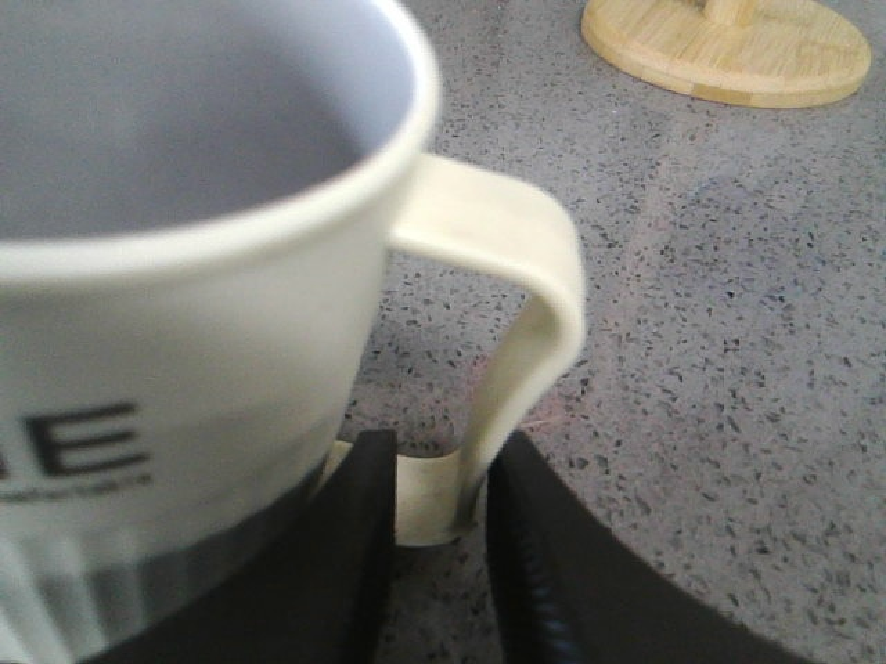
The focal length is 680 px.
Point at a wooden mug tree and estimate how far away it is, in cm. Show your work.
Location: (773, 54)
Opposite edges: (598, 53), (870, 53)
Span in the image = 870 - 598 = 272 px
Physical span ≈ 12.2 cm
Distance from the camera = focal length × physical span / span in the image = 680 × 12.2 / 272 = 30.5 cm
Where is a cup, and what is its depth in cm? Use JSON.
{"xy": [216, 172], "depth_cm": 12.5}
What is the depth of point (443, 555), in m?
0.137
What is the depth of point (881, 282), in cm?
20.8
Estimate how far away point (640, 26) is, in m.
0.314
